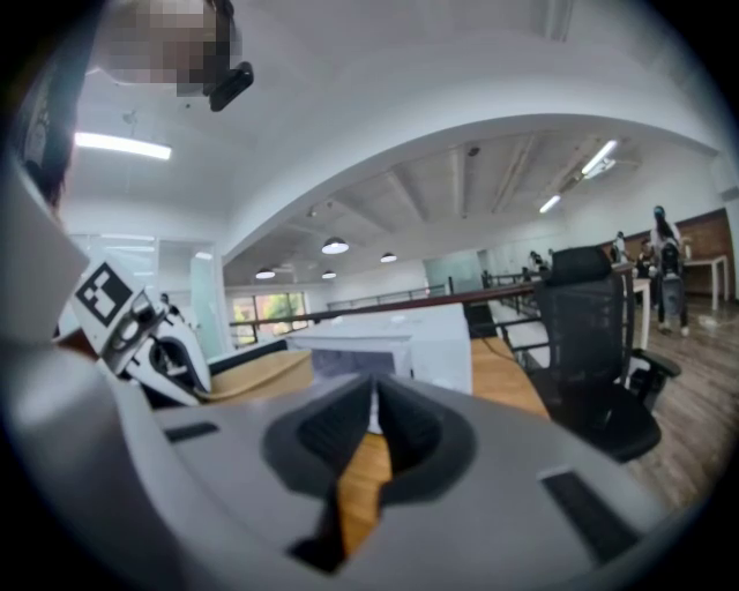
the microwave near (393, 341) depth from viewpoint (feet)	1.0
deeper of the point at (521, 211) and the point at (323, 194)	point at (521, 211)
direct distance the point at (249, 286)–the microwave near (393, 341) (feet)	21.5
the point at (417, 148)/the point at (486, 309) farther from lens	point at (486, 309)
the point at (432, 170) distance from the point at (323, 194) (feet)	10.2
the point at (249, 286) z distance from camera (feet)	17.2
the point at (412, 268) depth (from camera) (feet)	20.3
